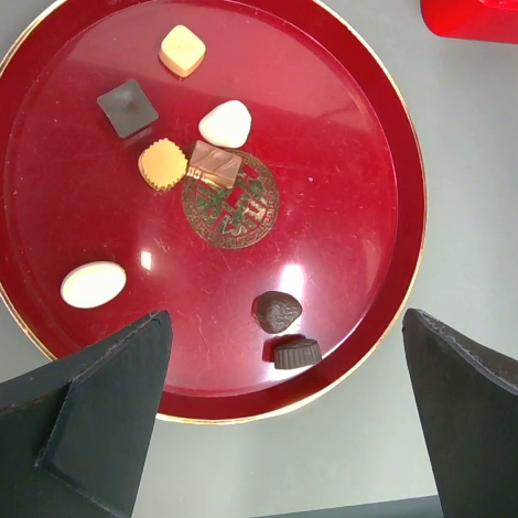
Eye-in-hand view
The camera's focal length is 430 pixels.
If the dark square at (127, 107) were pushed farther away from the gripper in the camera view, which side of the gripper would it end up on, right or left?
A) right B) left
B
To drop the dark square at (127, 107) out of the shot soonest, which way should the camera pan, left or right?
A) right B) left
A
